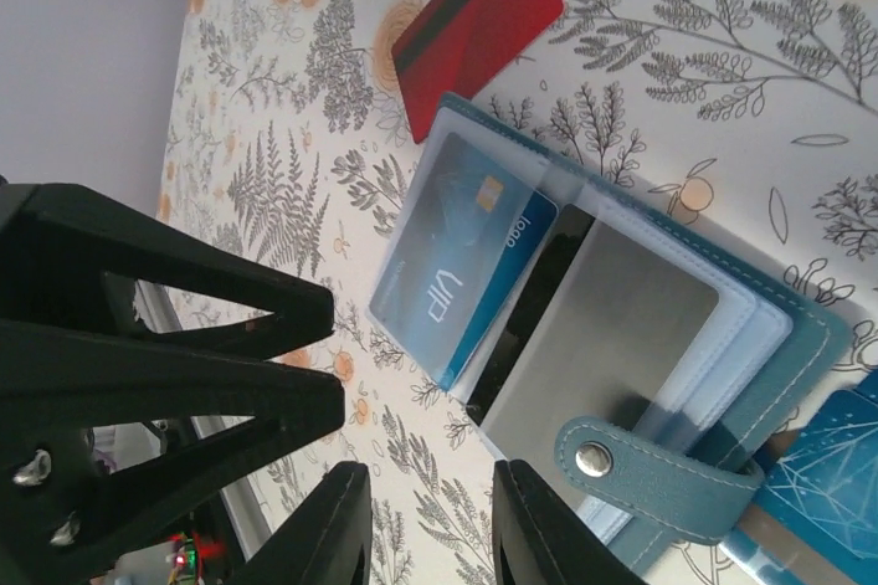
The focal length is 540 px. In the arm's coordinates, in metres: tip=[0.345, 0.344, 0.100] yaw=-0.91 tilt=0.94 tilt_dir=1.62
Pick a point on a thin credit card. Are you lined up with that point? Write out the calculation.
Thin credit card: at (848, 517)
Spot straight below the gripper: (629, 433)
Offset right in the image ≈ 0.041 m
Offset up in the image ≈ -0.016 m
Image right, in the arm's axes = (cos(yaw), sin(yaw)) = (cos(-0.91), sin(-0.91)) = (0.614, -0.790)
Image up, in the arm's axes = (-sin(yaw), cos(yaw)) = (0.790, 0.614)
Move = offset right · image right + offset up · image up = 0.041 · (0.614, -0.790) + (-0.016) · (0.790, 0.614) = (0.013, -0.042) m
Target = tip + move = (0.345, 0.344) + (0.013, -0.042) = (0.358, 0.302) m
Distance to move = √(0.013² + (-0.042)²) = 0.044 m
Lined up (within 0.02 m)? 0.044 ≥ 0.02, so no
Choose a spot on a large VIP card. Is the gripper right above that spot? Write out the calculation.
Large VIP card: at (478, 221)
Spot straight below the gripper: (629, 433)
Offset right in the image ≈ -0.061 m
Offset up in the image ≈ 0.064 m
Image right, in the arm's axes = (cos(yaw), sin(yaw)) = (cos(-0.91), sin(-0.91)) = (0.614, -0.790)
Image up, in the arm's axes = (-sin(yaw), cos(yaw)) = (0.790, 0.614)
Move = offset right · image right + offset up · image up = -0.061 · (0.614, -0.790) + 0.064 · (0.790, 0.614) = (0.013, 0.087) m
Target = tip + move = (0.345, 0.344) + (0.013, 0.087) = (0.358, 0.431) m
Distance to move = √(0.013² + 0.087²) = 0.088 m
Lined up (within 0.02 m)? 0.088 ≥ 0.02, so no
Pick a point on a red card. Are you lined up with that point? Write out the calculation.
Red card: at (471, 31)
Spot straight below the gripper: (629, 433)
Offset right in the image ≈ -0.074 m
Offset up in the image ≈ 0.144 m
Image right, in the arm's axes = (cos(yaw), sin(yaw)) = (cos(-0.91), sin(-0.91)) = (0.614, -0.790)
Image up, in the arm's axes = (-sin(yaw), cos(yaw)) = (0.790, 0.614)
Move = offset right · image right + offset up · image up = -0.074 · (0.614, -0.790) + 0.144 · (0.790, 0.614) = (0.068, 0.147) m
Target = tip + move = (0.345, 0.344) + (0.068, 0.147) = (0.413, 0.491) m
Distance to move = √(0.068² + 0.147²) = 0.162 m
Lined up (within 0.02 m)? 0.162 ≥ 0.02, so no
